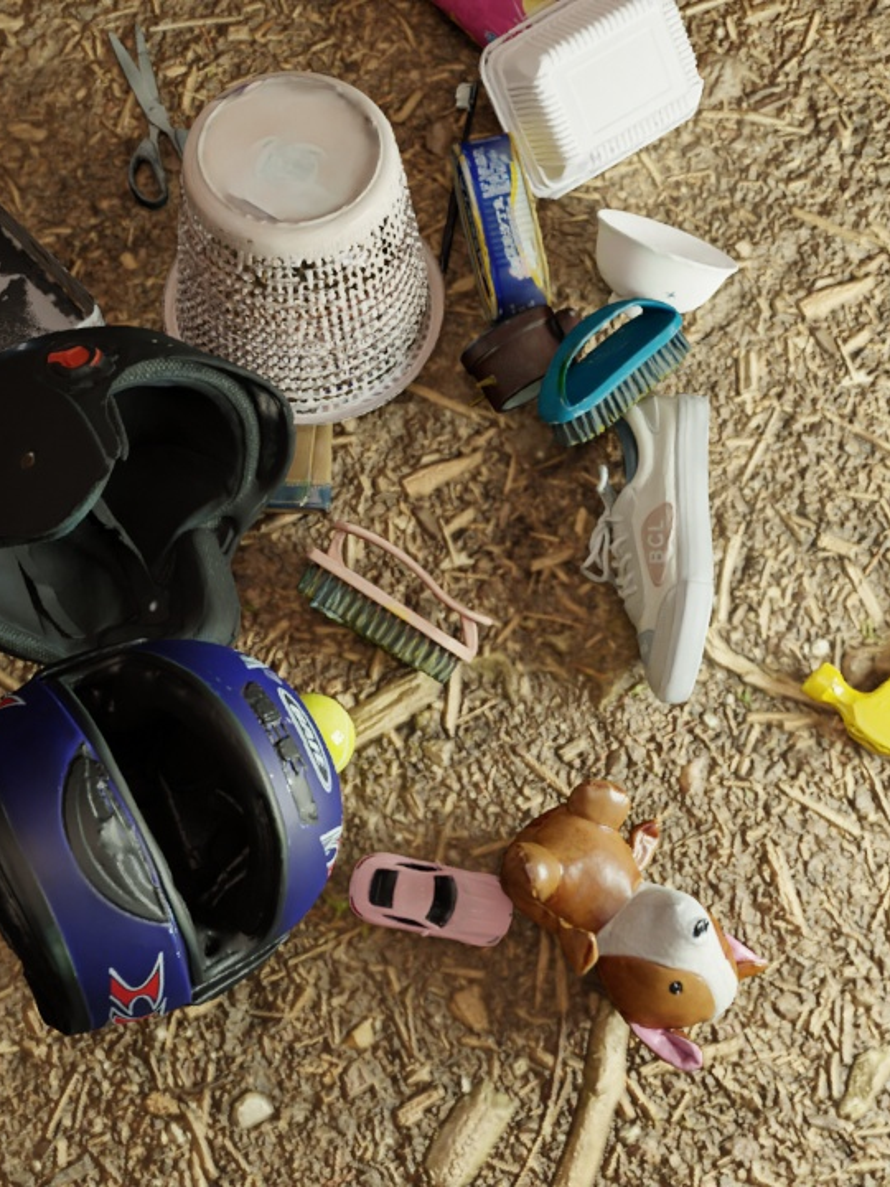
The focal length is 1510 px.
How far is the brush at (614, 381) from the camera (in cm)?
114.3
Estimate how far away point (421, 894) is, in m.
1.090
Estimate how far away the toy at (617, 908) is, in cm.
107.2
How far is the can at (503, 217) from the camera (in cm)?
120.9
